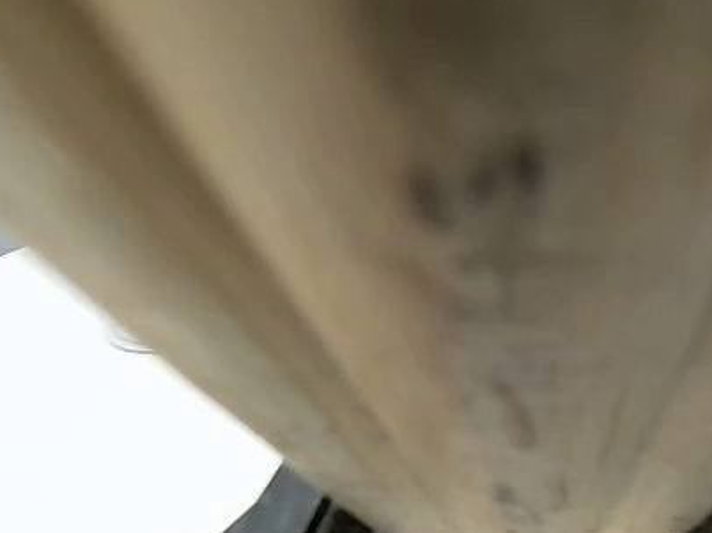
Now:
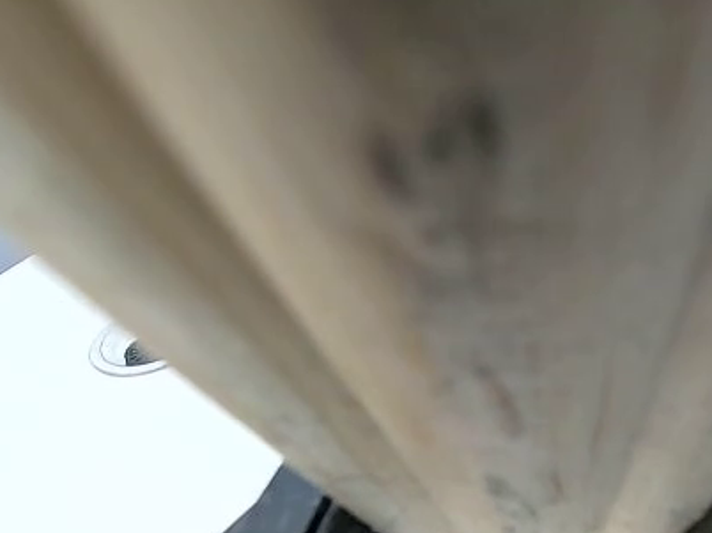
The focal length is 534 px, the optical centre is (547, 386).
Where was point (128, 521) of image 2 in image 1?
[175, 486]
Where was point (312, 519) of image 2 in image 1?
on the gripper
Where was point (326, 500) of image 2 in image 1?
on the gripper
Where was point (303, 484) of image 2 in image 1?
on the gripper
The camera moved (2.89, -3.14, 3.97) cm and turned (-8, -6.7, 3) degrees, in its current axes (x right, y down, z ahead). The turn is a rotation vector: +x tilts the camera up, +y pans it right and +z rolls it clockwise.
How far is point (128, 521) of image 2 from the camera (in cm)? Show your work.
Same point in image 1: (175, 486)
Lens distortion: small
Without the rotation = (175, 486) rotated by (8, 6.7, -3) degrees = (270, 422)
Shift in x = 270 − 128 = 142 px
Pixels from centre = 270 − 547 = -277 px
Depth = (focal length × move right − pixels from centre × move ahead) / shift = (534 × 2.89 − (-277) × 3.97) / 142 = (1543.26 − (-1099.69)) / 142 = 2642.95 / 142 = 18.6 cm
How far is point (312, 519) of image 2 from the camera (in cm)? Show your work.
Same point in image 1: it moves with the camera, so can't triangulate
Depth ≈ 6.2 cm
